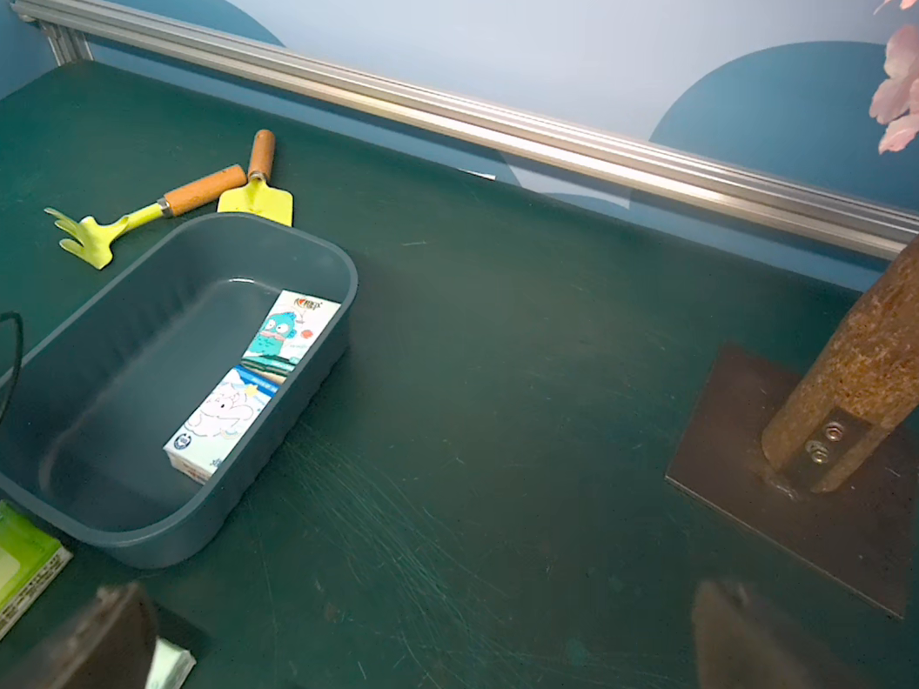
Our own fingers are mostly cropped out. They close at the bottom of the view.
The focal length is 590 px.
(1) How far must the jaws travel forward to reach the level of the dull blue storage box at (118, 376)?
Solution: ~30.0 centimeters
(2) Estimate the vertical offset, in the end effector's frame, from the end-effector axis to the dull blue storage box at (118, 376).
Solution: Down by 15.7 centimeters
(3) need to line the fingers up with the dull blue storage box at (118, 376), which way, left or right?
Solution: Left
